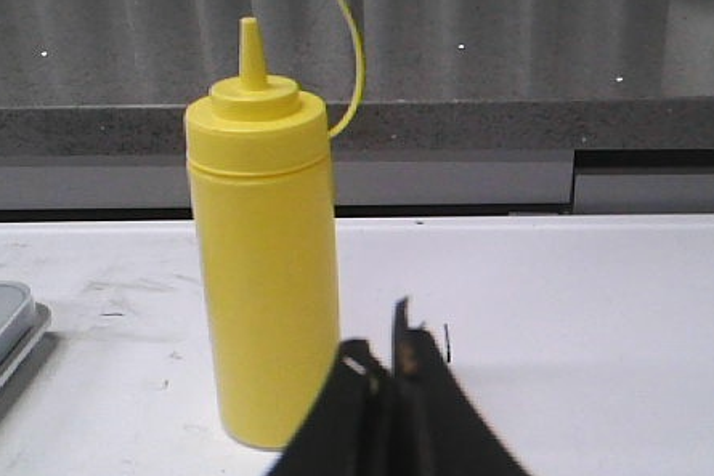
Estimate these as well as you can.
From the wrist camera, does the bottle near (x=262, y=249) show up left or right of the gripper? Left, as far as I can tell.
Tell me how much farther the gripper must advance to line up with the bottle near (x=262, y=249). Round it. I'd say 0.20 metres.
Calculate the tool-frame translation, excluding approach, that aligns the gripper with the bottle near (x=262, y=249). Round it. You'd move 0.05 metres left and 0.07 metres down.
